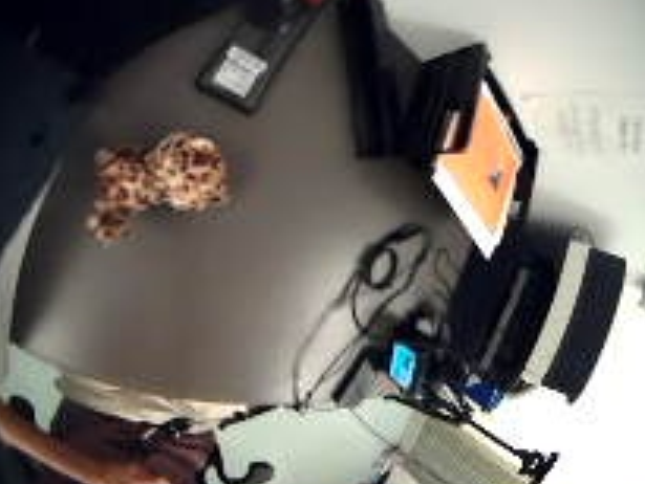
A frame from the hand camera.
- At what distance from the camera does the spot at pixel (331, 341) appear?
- Around 16.3 in.
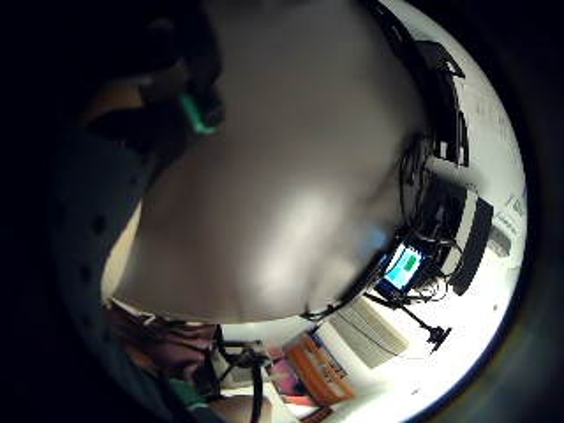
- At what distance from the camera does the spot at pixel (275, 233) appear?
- Around 3.5 in.
